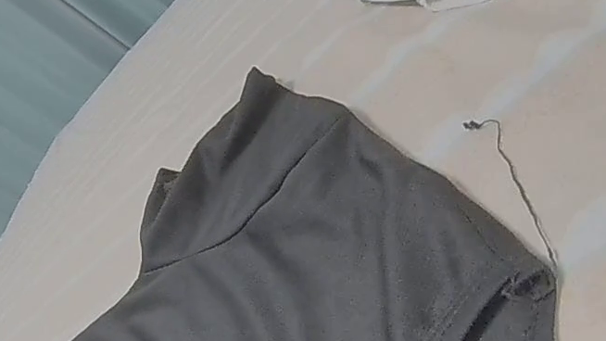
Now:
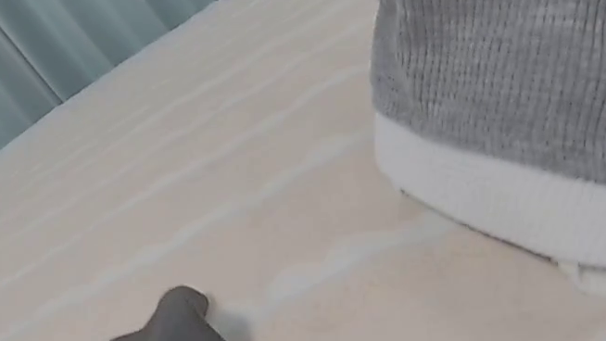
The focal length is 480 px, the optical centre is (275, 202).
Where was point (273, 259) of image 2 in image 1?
[304, 54]
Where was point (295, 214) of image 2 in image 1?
[313, 31]
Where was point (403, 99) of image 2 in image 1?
out of view
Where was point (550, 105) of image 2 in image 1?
out of view
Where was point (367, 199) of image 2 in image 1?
[347, 11]
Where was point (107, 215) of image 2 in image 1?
[204, 83]
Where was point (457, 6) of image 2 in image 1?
out of view
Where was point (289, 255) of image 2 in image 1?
[311, 49]
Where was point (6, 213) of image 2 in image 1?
[121, 124]
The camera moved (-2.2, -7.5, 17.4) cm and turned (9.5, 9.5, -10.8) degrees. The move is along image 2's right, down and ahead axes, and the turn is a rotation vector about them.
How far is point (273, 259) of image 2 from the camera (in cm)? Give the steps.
Same point in image 1: (304, 54)
Lens distortion: small
With the camera's turn undone = (304, 54) rotated by (-9.5, -9.5, 10.8) degrees = (244, 138)
Parallax in y = 138 - 259 = -121 px
Pixels from centre = 138 - 202 = -64 px
Depth = (focal length * move down - pixels from centre * move ahead) / parallax = (480 * (-7.5) - (-64) * 17.4) / (-121) = (-3600 - (-1113.6)) / (-121) = -2486.4 / (-121) = 20.5 cm
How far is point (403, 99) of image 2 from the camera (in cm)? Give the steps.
Same point in image 1: out of view, so can't triangulate
Estimated depth ~ 17.6 cm
